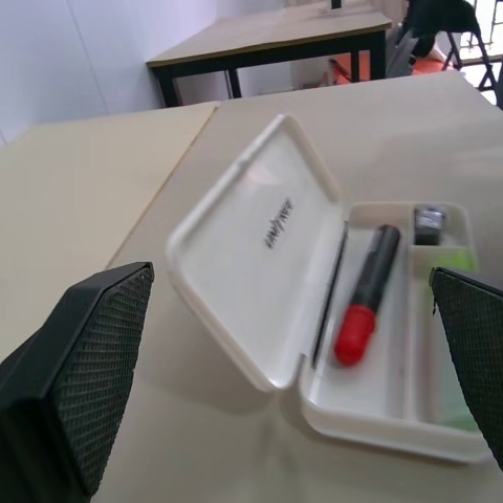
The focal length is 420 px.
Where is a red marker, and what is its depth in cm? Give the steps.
Pixel: (359, 325)
Edge pixels: (355, 291), (381, 300)
Apparent size = √((381 - 355)² + (300 - 291)²) = 28 px
True size ≈ 1.5 cm
Distance from the camera = focal length · true size / apparent size = 420 · 1.5 / 28 = 22.5 cm
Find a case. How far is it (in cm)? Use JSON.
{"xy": [257, 254], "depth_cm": 21.3}
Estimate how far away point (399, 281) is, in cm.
25.7
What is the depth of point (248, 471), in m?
0.175
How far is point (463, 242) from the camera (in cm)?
27.2
